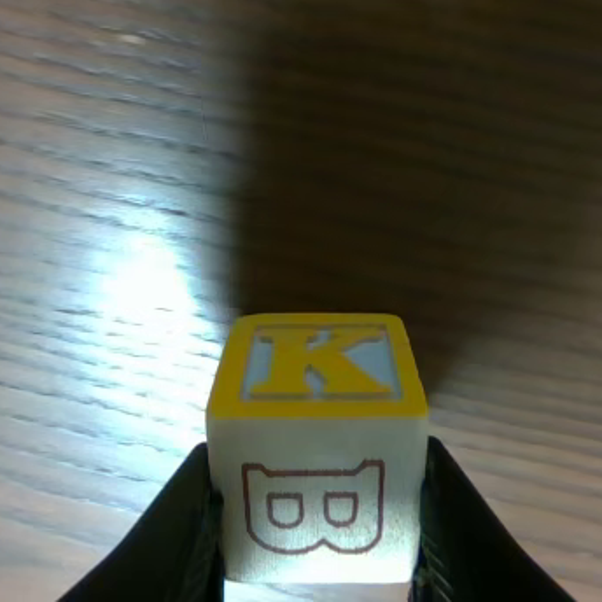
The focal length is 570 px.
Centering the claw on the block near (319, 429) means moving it 0.2 cm right and 2.4 cm up.
